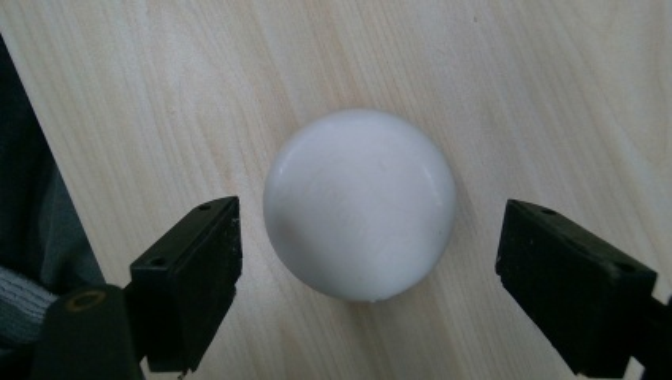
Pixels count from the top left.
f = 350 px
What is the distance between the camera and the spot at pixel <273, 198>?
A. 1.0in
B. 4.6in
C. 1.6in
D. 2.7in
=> B
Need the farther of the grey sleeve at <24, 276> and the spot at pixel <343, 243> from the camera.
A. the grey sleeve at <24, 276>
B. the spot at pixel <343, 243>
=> A
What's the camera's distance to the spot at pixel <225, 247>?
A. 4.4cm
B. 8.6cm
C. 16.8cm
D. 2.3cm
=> B
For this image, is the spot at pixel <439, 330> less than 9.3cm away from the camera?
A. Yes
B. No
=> B
